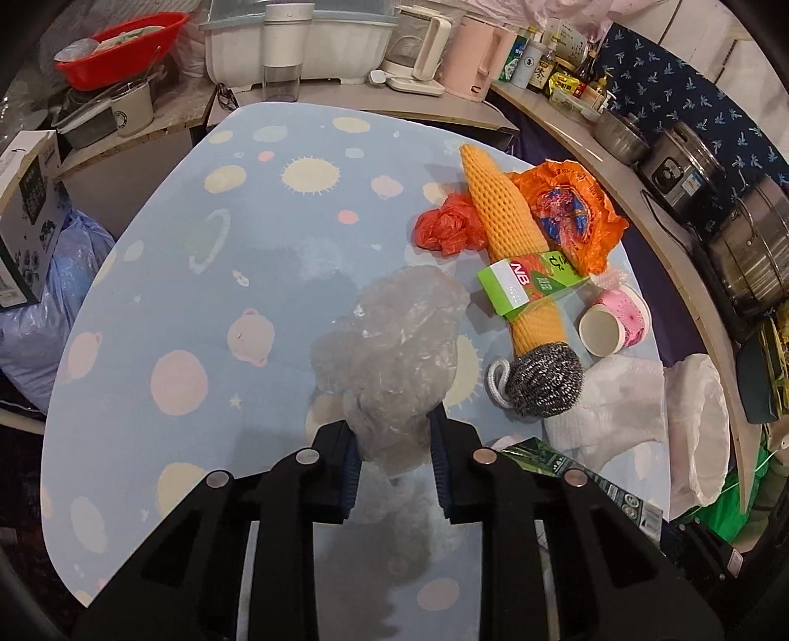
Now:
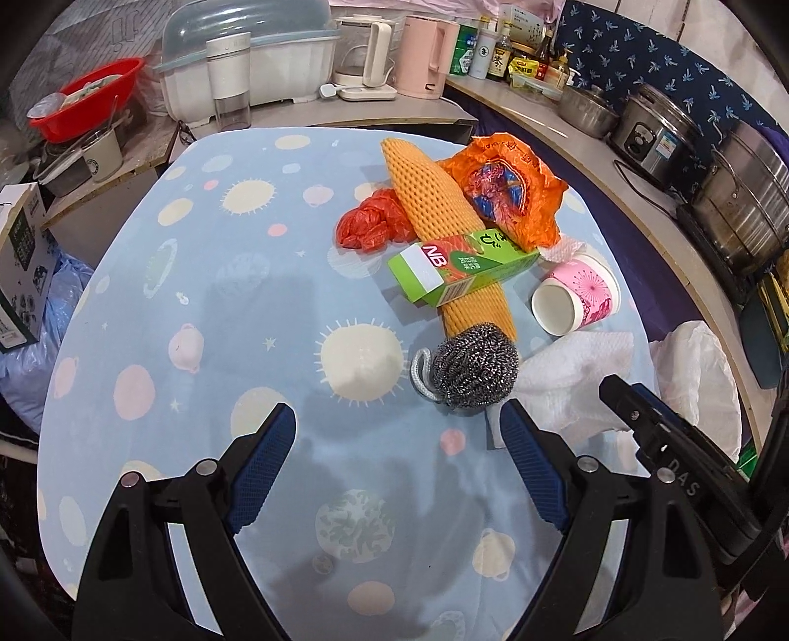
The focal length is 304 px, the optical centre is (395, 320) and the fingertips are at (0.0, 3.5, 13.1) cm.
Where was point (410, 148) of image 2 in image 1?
[486, 158]
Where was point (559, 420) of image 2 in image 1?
[602, 433]
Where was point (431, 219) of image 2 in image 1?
[507, 233]
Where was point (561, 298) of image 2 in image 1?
[609, 324]
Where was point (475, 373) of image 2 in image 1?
[553, 388]
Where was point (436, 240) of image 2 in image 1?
[518, 258]
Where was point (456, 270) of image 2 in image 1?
[536, 290]
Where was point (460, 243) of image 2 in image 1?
[536, 263]
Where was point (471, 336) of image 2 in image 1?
[551, 353]
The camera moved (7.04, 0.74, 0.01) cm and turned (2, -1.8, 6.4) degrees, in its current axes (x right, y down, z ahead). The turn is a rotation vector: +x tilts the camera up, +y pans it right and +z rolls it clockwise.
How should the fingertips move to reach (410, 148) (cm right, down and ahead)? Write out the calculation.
Match in image 1: (486, 158)
Lens distortion: too large to triangulate
Depth by eye ~ 27.9 cm
Right of the camera ~ 1.5 cm
Down from the camera ~ -17.8 cm
Offset = (right, down, depth) - fingertips = (1.5, -17.8, 27.9) - (0.0, 3.5, 13.1) = (1.5, -21.3, 14.8) cm
Between the fingers? no
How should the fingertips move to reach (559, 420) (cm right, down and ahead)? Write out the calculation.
Match in image 1: (602, 433)
Lens distortion: too large to triangulate
Depth by eye ~ 18.8 cm
Right of the camera ~ 11.8 cm
Down from the camera ~ 7.2 cm
Offset = (right, down, depth) - fingertips = (11.8, 7.2, 18.8) - (0.0, 3.5, 13.1) = (11.8, 3.7, 5.7) cm
Between the fingers? no
